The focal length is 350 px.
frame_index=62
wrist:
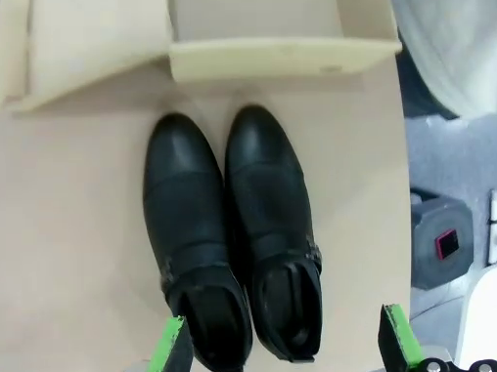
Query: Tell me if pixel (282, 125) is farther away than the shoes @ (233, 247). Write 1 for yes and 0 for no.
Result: 1
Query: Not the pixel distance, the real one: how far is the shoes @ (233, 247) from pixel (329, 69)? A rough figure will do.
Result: 22 cm
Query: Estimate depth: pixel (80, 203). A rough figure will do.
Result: 37 cm
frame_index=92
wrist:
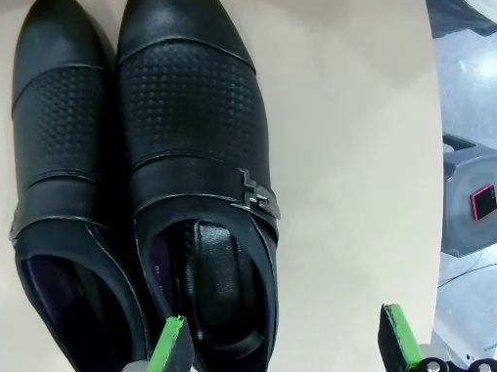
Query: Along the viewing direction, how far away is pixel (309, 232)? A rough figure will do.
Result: 27 cm
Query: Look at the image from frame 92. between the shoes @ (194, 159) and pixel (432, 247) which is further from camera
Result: pixel (432, 247)
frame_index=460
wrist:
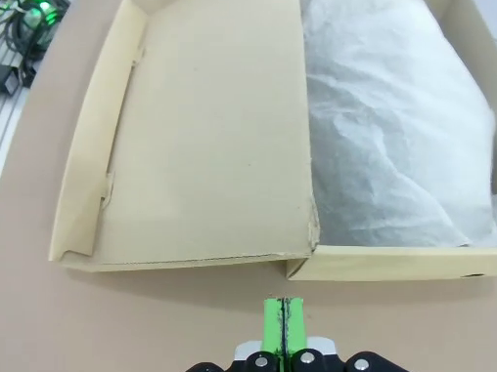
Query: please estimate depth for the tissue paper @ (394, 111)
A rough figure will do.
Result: 26 cm
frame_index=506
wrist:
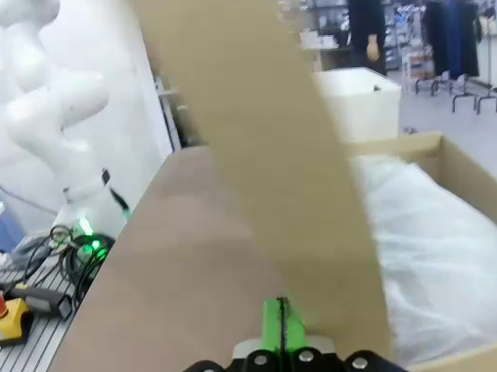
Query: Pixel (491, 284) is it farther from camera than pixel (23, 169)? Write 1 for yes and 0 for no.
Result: 0
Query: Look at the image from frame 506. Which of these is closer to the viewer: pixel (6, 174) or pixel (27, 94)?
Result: pixel (27, 94)
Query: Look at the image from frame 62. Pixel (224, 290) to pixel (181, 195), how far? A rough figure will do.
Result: 10 cm
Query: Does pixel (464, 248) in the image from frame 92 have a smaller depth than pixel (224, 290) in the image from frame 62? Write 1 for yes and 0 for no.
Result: 0
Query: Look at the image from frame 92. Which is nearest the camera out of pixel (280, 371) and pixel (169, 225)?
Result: pixel (169, 225)
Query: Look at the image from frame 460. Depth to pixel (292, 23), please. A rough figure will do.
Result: 26 cm
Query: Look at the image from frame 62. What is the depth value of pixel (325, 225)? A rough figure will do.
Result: 41 cm
